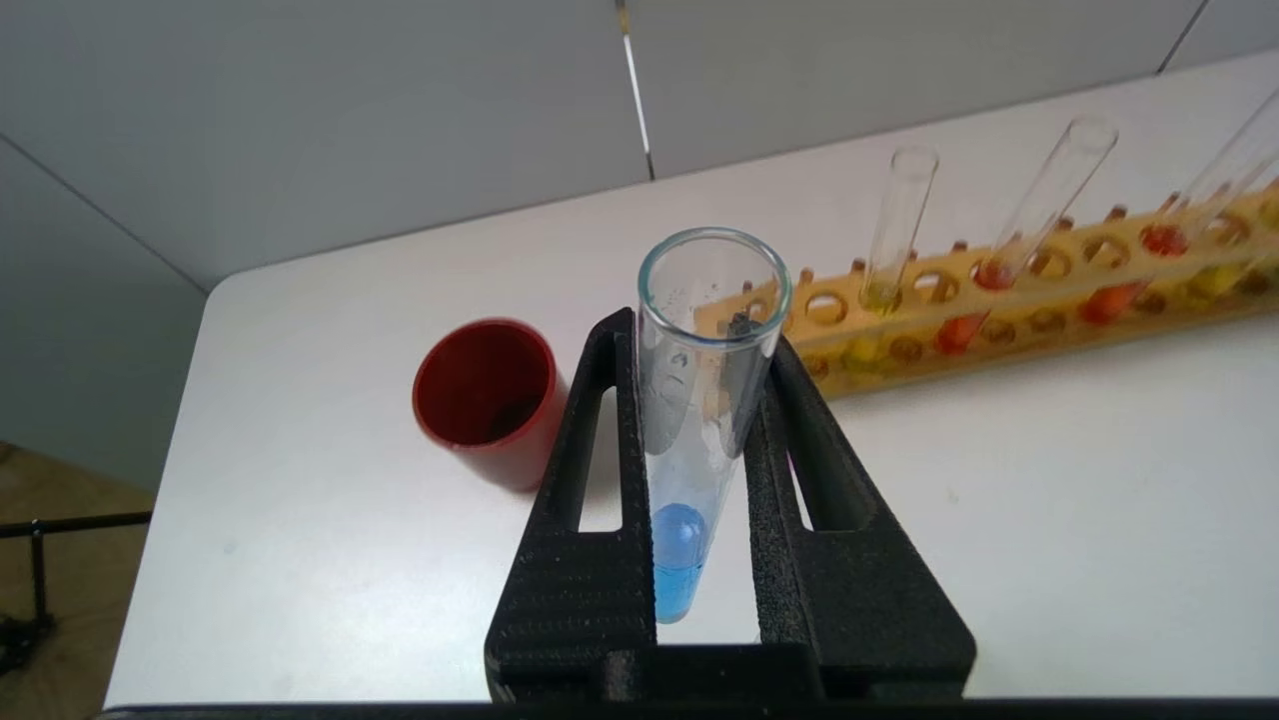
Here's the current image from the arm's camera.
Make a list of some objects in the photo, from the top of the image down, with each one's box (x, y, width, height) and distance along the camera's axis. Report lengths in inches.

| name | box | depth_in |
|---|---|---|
| wooden test tube rack | [694, 182, 585, 216] | 14.4 |
| red cup | [412, 318, 156, 173] | 16.6 |

